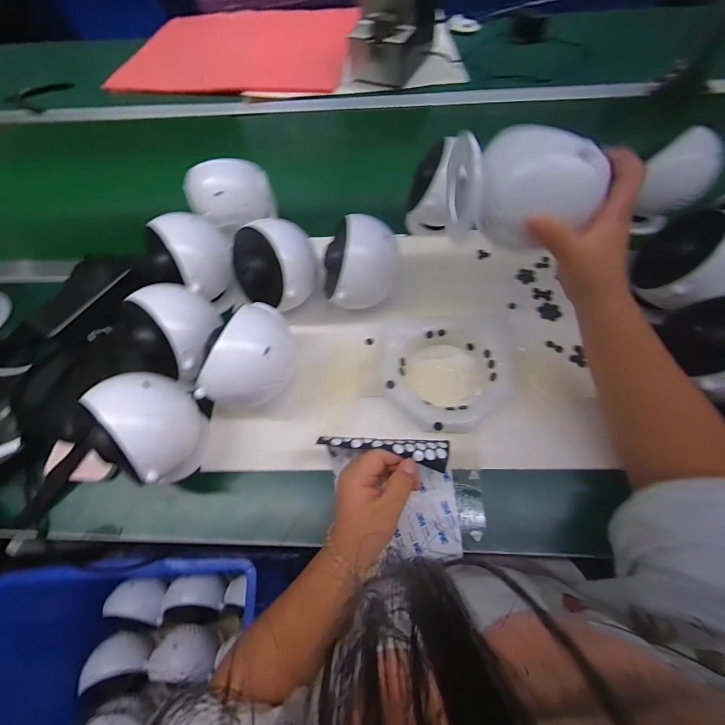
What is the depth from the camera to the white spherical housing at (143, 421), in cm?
33.1
